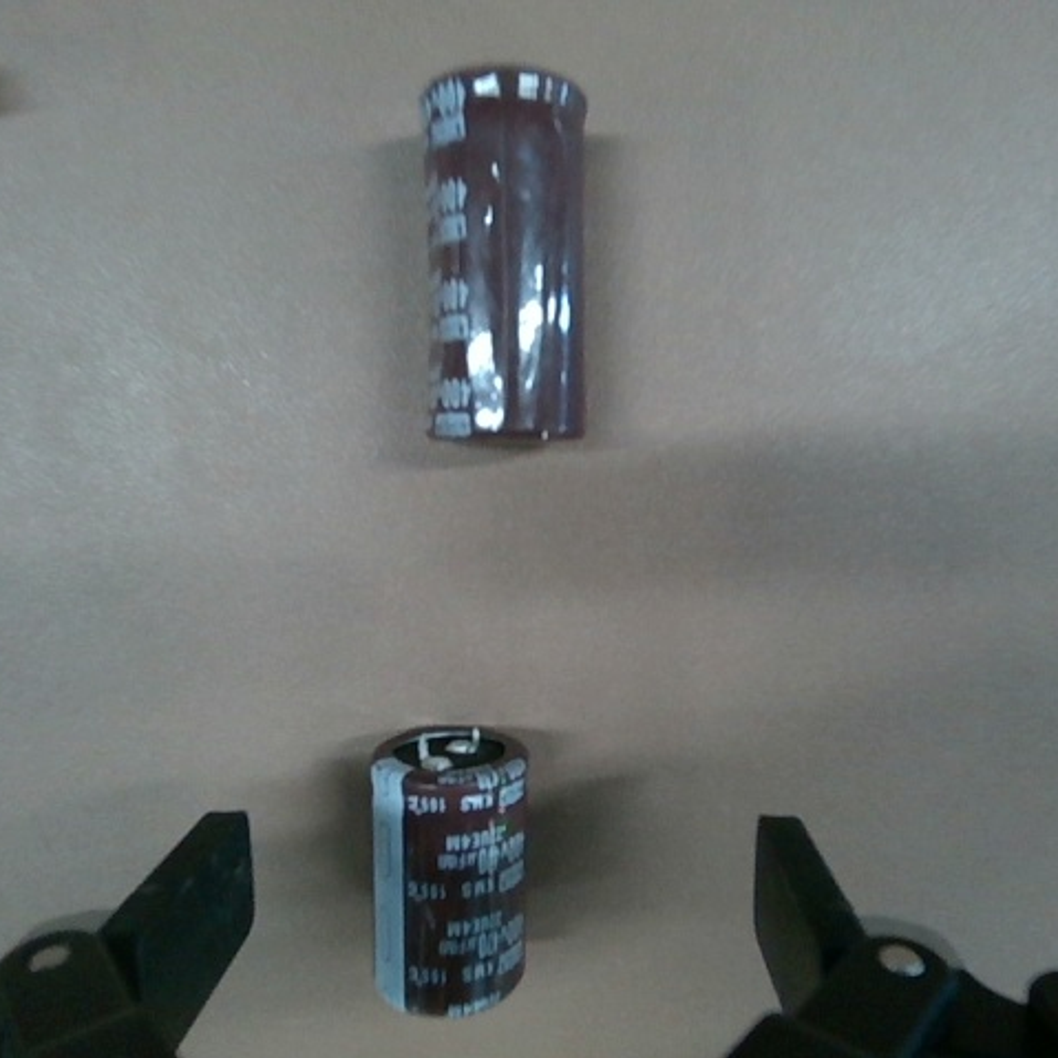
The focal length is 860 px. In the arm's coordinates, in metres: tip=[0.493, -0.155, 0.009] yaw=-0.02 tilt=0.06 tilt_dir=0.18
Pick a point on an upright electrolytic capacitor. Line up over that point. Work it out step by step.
Upright electrolytic capacitor: pixel (451, 873)
Where the gripper would land: (503, 863)
Gap right in the image ≈ -0.009 m
Gap up in the image ≈ 0.003 m
Image right, in the arm's axes = (cos(yaw), sin(yaw)) = (cos(-0.02), sin(-0.02)) = (1.000, -0.020)
Image up, in the arm's axes = (-sin(yaw), cos(yaw)) = (0.020, 1.000)
Move = gap right * image right + gap up * image up = -0.009 * (1.000, -0.020) + 0.003 * (0.020, 1.000) = (-0.009, 0.003) m
Target = tip + move = (0.493, -0.155) + (-0.009, 0.003) = (0.484, -0.152) m
Distance to move = sqrt((-0.009)^2 + 0.003^2) = 0.009 m
Lined up before moving (within 0.02 m)? 0.009 < 0.02, so yes
